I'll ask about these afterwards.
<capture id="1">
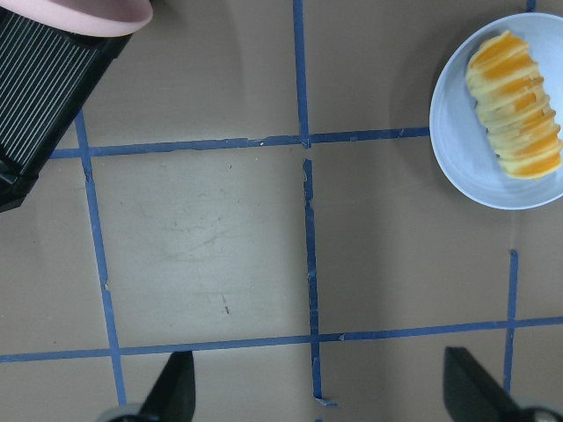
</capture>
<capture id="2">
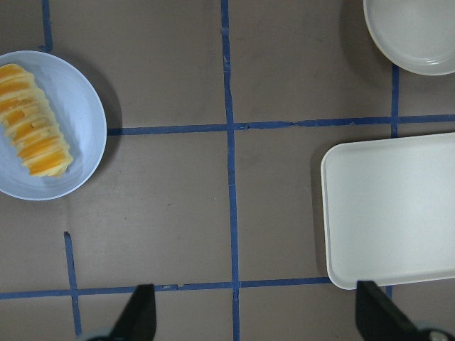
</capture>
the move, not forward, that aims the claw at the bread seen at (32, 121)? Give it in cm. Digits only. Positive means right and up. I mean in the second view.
-26.6, 9.2
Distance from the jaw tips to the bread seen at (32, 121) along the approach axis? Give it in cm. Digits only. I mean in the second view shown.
27.6
